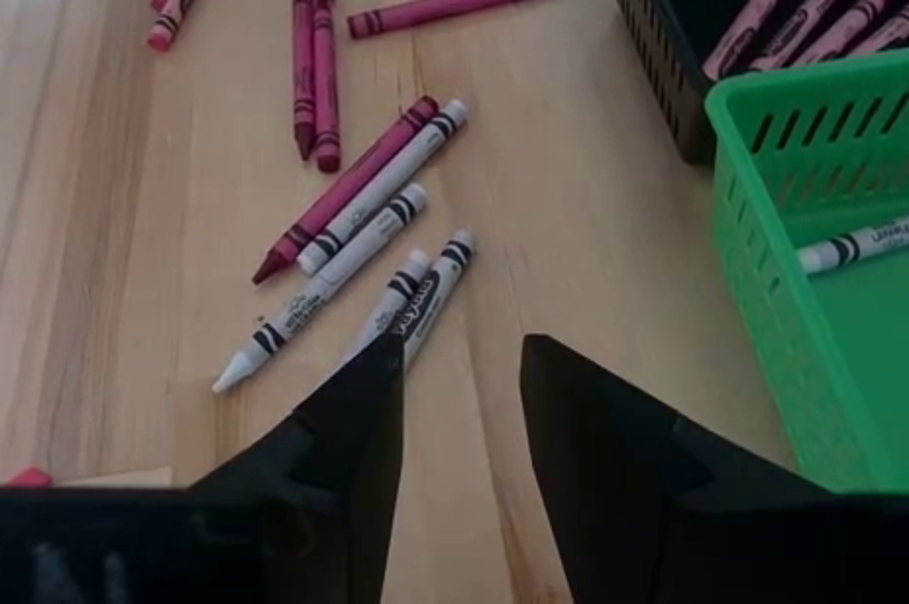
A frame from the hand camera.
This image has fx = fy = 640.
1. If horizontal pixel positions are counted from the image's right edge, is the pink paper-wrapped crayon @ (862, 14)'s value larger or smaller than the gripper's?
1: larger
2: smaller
2
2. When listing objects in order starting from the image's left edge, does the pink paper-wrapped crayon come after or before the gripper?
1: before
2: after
2
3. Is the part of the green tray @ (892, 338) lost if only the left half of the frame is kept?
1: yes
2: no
1
